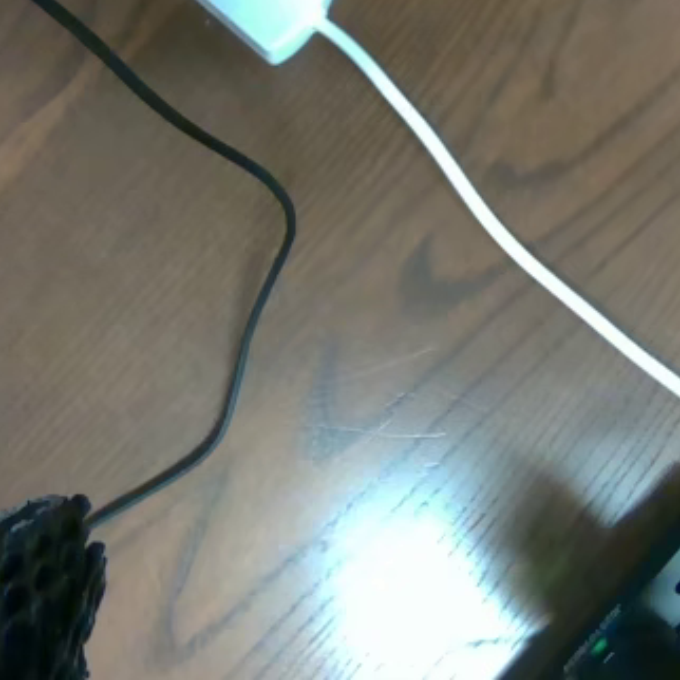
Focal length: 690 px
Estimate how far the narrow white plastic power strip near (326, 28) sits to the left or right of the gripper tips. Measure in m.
Left 0.044 m
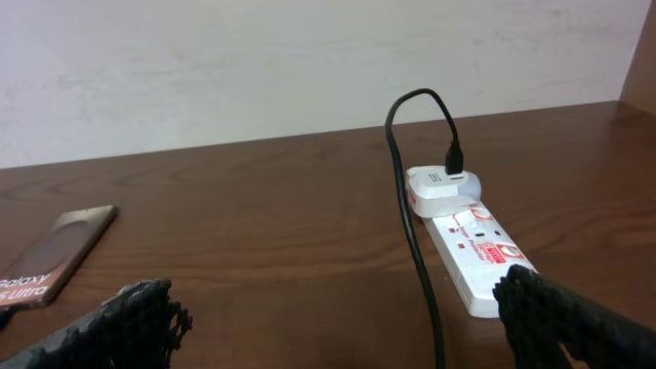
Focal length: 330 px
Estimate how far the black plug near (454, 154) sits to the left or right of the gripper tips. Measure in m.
Right 0.128 m
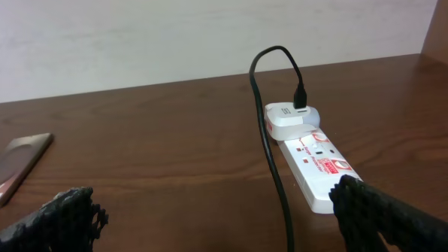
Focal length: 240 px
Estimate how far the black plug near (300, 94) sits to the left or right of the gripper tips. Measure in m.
Right 0.128 m
